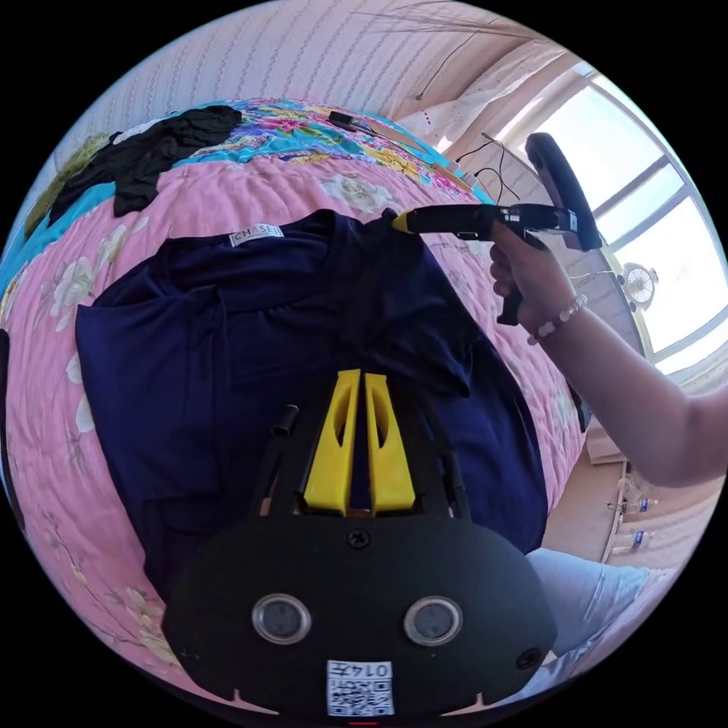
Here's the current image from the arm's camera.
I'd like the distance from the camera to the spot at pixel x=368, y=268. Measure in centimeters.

24 cm.

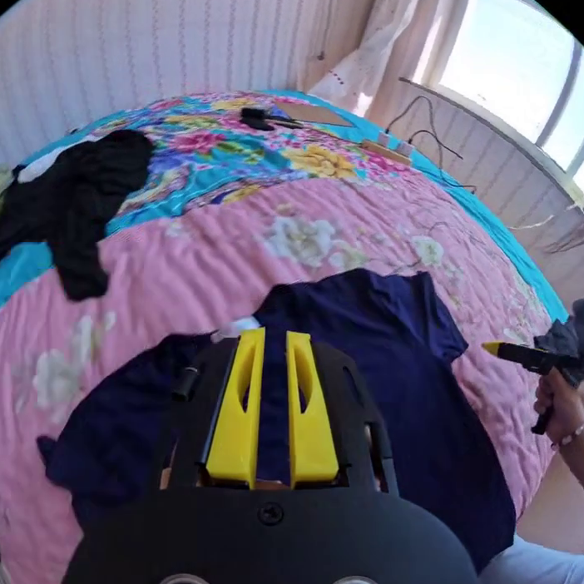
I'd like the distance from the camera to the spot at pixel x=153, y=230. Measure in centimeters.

37 cm.

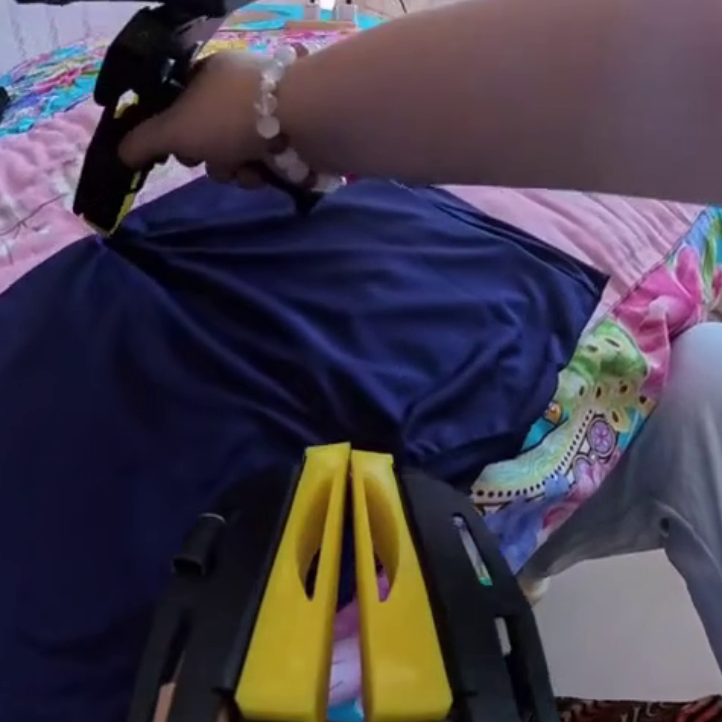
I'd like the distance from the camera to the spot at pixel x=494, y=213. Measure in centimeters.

37 cm.

